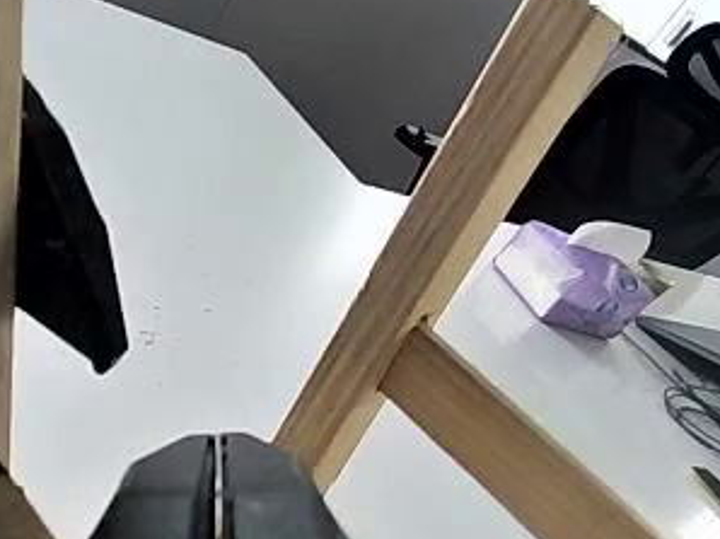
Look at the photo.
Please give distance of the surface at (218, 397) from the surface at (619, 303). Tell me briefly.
Close to 52.1 cm.
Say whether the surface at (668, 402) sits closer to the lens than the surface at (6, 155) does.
No.
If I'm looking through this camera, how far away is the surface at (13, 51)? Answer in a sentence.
The camera is 8.3 cm from the surface at (13, 51).
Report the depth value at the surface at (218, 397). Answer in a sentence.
That's 37.8 cm.
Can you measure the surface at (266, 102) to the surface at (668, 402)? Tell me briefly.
Just about 50.9 cm.
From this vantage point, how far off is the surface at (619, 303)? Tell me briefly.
Somewhere near 78.3 cm.
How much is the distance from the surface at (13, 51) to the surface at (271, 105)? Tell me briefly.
Roughly 76.9 cm in a straight line.
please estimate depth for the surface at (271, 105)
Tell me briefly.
83.6 cm, roughly.
